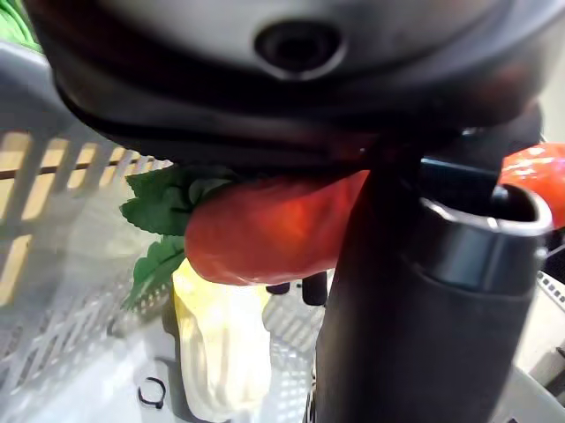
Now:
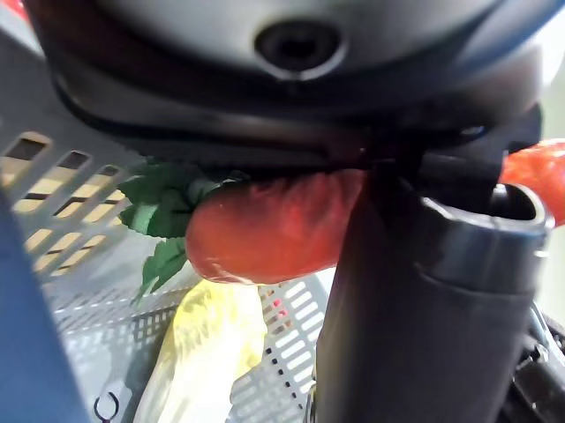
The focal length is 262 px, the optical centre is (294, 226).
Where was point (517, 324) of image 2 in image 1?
on the gripper
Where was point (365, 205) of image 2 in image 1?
on the gripper
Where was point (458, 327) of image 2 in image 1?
on the gripper
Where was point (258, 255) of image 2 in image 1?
moved
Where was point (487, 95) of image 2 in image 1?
on the gripper
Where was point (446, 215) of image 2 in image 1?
on the gripper
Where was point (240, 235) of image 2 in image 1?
moved
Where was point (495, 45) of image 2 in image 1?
moved
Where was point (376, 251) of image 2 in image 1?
on the gripper
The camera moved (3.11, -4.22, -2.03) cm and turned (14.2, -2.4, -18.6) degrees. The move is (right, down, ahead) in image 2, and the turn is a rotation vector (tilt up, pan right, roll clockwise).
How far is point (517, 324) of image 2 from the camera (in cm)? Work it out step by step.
Same point in image 1: it moves with the camera, so can't triangulate
Estimated depth ≈ 4.3 cm
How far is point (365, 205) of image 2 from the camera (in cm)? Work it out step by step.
Same point in image 1: it moves with the camera, so can't triangulate
Estimated depth ≈ 5.7 cm
